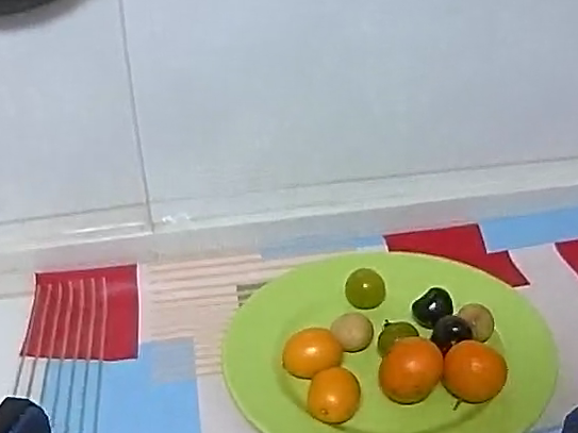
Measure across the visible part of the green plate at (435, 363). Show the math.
True size: about 21.8 cm
Endpoints: (223, 363), (556, 363)
Size in pixels = 556 - 223 = 333 px
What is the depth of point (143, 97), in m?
0.48
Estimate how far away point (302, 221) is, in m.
0.54
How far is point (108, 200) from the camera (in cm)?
51.5
